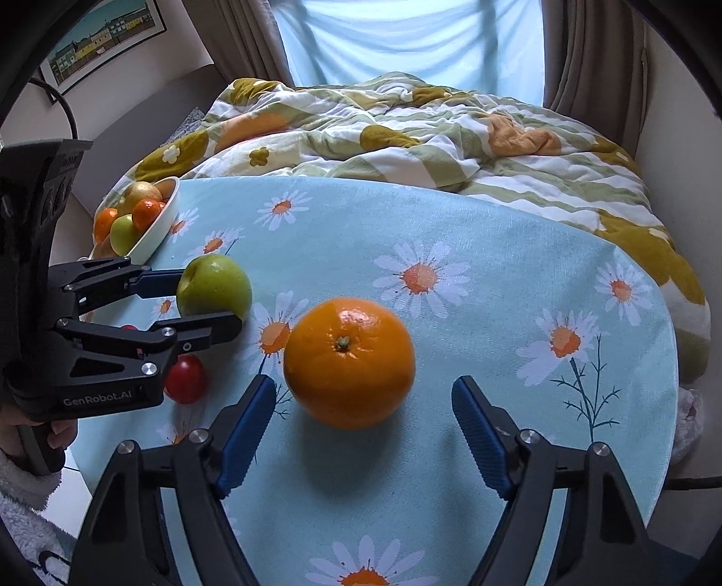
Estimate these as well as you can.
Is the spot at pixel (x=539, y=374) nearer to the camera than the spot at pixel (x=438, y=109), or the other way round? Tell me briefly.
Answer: That's the spot at pixel (x=539, y=374).
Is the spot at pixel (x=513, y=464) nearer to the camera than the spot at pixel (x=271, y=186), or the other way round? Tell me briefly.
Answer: That's the spot at pixel (x=513, y=464).
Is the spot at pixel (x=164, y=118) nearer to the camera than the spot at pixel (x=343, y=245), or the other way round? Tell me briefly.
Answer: That's the spot at pixel (x=343, y=245).
